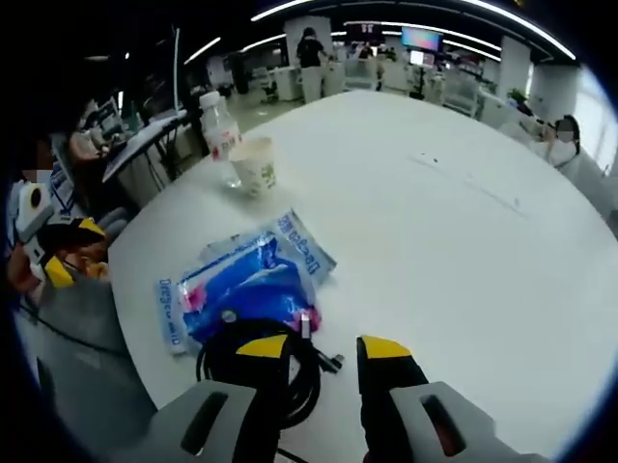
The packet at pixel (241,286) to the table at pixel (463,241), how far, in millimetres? 272 mm or so.
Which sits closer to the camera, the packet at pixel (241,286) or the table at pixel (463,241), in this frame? The packet, by the look of it.
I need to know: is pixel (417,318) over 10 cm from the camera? Yes.
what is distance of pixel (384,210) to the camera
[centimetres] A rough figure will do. Depth: 27 cm.
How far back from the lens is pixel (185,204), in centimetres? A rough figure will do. It's 34 cm away.
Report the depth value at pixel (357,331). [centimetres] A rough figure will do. About 18 cm from the camera.
